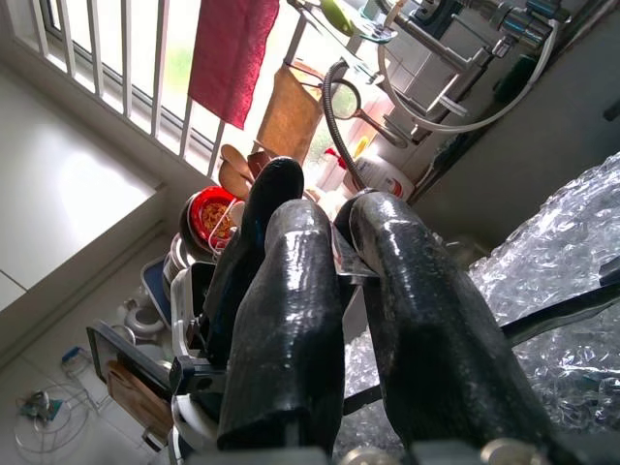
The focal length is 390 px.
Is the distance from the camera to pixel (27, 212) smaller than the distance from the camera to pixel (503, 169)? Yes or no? No.
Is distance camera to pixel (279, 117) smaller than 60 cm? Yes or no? No.
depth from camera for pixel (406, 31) 55.5 cm.
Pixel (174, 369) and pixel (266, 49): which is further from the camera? Pixel (266, 49).
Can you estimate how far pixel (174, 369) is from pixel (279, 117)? 71.2 cm.
